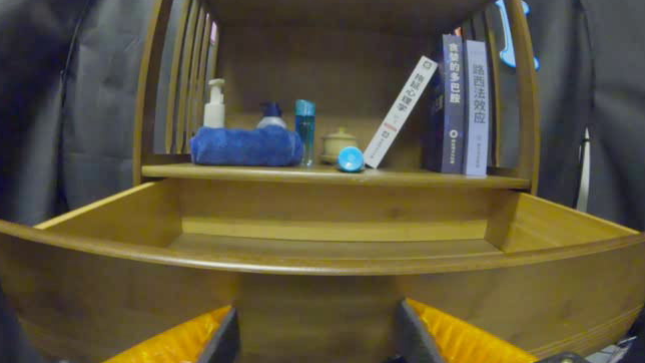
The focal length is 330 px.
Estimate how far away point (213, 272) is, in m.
0.141
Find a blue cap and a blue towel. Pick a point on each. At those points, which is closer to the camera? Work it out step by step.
Blue cap: at (350, 159), depth: about 41.1 cm
Blue towel: at (224, 147), depth: about 46.1 cm
Comparison: 41.1 < 46.1
Closer: blue cap
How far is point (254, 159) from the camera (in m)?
0.485
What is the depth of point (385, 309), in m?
0.147
